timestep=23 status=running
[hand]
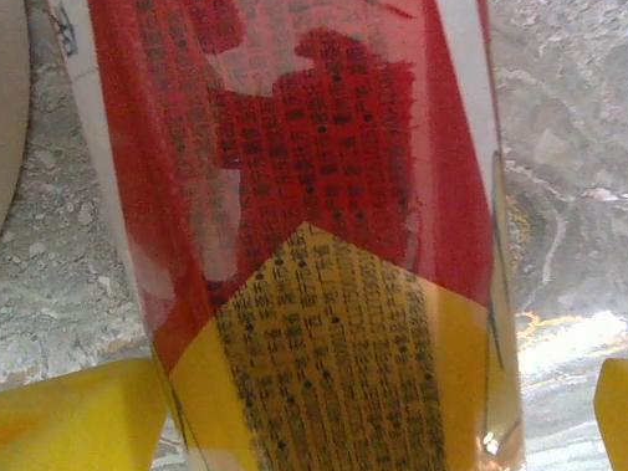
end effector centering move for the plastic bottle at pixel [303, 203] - 10 millimeters to the left, then 44 millimeters up
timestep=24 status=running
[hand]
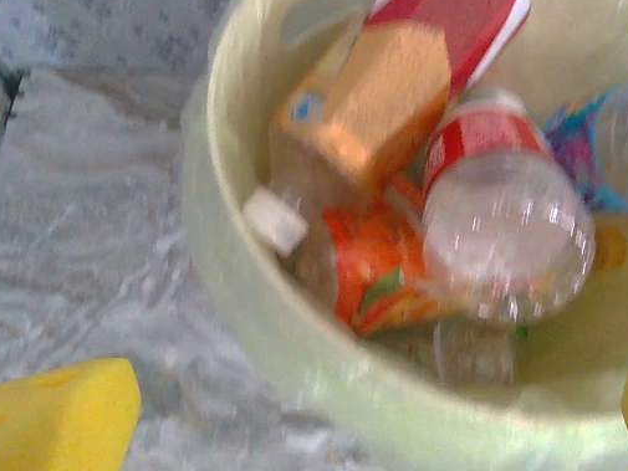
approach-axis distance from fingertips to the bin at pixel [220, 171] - 95 millimeters
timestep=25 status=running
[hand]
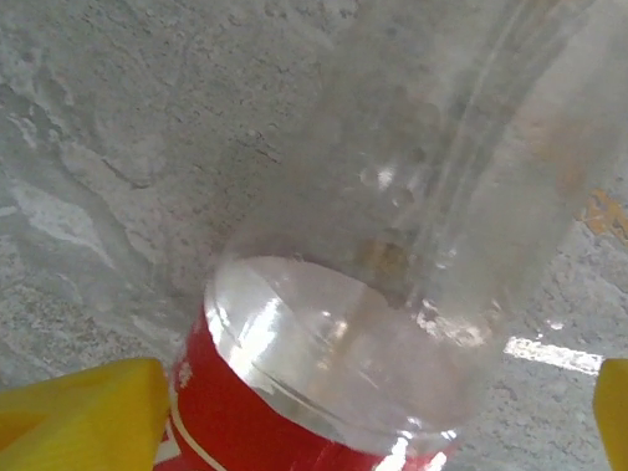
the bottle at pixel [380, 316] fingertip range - 39 millimeters
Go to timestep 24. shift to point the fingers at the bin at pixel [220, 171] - 58 millimeters to the left, then 6 millimeters up
